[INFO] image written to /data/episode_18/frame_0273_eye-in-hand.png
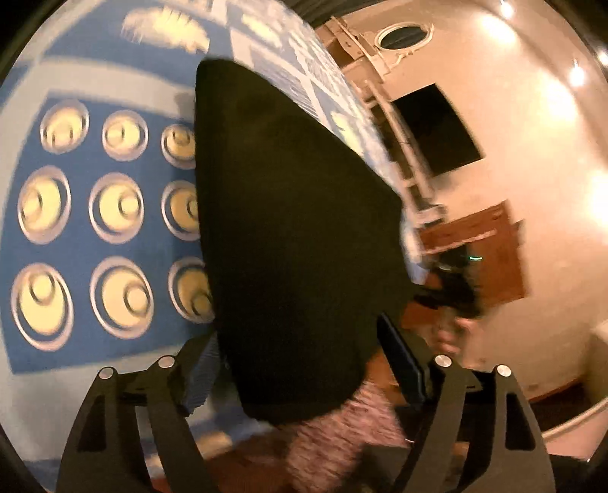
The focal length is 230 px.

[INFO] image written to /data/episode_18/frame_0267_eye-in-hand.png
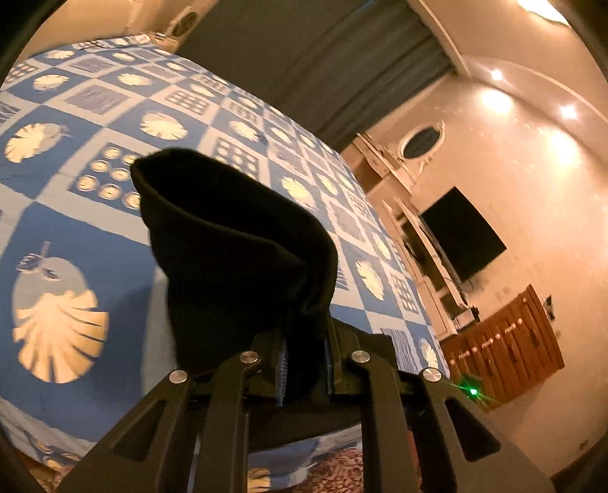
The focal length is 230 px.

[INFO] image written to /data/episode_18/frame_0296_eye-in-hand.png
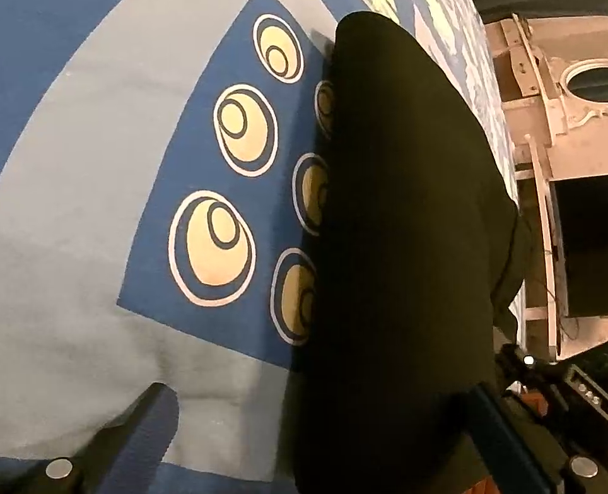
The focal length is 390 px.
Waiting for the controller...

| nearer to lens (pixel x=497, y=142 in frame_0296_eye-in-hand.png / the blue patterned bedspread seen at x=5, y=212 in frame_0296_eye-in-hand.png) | blue patterned bedspread seen at x=5, y=212 in frame_0296_eye-in-hand.png |
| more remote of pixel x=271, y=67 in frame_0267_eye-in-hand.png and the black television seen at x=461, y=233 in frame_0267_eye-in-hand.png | pixel x=271, y=67 in frame_0267_eye-in-hand.png |
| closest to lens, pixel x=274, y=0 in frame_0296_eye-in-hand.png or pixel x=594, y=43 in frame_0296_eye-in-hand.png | pixel x=274, y=0 in frame_0296_eye-in-hand.png |
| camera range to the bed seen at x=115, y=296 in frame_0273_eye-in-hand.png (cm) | 7.9 |
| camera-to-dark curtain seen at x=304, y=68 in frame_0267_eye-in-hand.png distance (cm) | 215.3 |
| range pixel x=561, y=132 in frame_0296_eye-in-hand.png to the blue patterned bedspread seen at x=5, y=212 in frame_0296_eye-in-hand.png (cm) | 296.7 |
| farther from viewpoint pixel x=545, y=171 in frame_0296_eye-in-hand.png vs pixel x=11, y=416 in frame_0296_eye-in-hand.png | pixel x=545, y=171 in frame_0296_eye-in-hand.png |
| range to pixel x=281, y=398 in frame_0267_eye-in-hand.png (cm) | 6.3 |
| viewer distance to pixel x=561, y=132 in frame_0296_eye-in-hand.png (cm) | 221.3 |
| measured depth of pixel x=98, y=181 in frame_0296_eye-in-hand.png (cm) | 8.9 |
